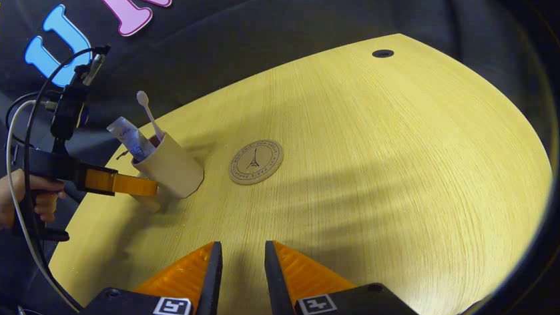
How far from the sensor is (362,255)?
166 millimetres

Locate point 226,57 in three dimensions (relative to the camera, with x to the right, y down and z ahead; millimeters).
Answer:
(-132, -310, 515)

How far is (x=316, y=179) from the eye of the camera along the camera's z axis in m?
0.252

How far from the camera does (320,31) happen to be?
1.556 feet

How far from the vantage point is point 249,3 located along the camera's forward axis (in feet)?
1.274

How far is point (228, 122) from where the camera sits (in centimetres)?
43.7

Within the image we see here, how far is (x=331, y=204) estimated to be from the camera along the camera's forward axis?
0.720 feet

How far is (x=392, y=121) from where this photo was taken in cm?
26.6

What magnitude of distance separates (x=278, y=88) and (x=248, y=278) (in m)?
0.420

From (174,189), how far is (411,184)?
0.317 meters

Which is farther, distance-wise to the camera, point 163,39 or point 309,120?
point 163,39

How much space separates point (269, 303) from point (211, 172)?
0.243m

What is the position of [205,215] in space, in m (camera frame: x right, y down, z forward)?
(-0.097, 0.091, 0.270)

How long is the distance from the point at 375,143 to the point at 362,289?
0.211 meters

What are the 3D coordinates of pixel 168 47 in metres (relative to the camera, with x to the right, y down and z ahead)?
(-0.281, -0.341, 0.447)

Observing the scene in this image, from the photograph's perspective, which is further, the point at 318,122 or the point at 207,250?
the point at 318,122

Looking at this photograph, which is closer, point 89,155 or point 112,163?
point 112,163

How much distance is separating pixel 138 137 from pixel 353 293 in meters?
0.304

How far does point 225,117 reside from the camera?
461 millimetres

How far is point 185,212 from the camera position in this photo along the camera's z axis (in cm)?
28.6

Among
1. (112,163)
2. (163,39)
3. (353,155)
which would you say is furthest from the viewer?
(112,163)

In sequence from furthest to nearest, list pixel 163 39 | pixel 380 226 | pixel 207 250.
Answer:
pixel 163 39 > pixel 380 226 > pixel 207 250

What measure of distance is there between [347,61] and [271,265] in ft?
1.583
